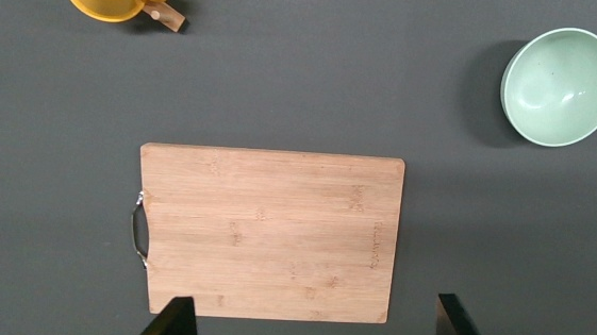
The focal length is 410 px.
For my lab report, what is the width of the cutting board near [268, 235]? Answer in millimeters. It measures about 327 millimeters.
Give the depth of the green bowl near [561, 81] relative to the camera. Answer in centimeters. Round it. It's roughly 51 centimeters from the lens.
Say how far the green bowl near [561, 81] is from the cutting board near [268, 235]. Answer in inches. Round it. The distance is about 17 inches.
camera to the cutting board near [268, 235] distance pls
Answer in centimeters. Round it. Its depth is about 55 centimeters.
